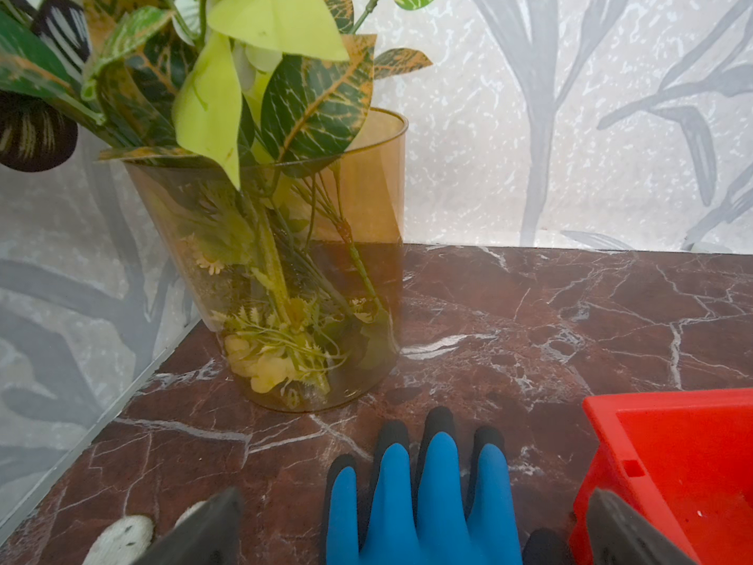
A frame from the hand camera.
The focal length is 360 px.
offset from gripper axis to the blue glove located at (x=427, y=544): right: 8 millimeters and down: 82 millimeters
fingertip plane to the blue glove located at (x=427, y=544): 41 millimeters
